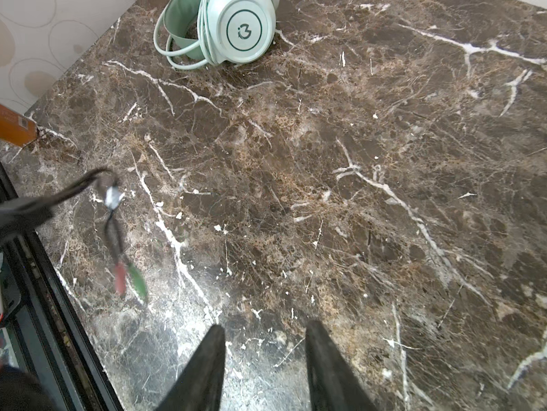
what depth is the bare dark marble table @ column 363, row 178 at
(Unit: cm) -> Estimated at 29.1 centimetres.
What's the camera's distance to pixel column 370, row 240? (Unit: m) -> Somewhere near 0.269 metres.
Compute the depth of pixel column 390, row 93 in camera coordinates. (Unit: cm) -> I'd estimate 31.6 centimetres.
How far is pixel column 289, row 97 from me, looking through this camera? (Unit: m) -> Estimated at 0.345 metres.
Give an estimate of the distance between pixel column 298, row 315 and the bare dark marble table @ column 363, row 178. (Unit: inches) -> I get 6.8 inches.
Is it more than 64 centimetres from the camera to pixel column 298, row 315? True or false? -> False.
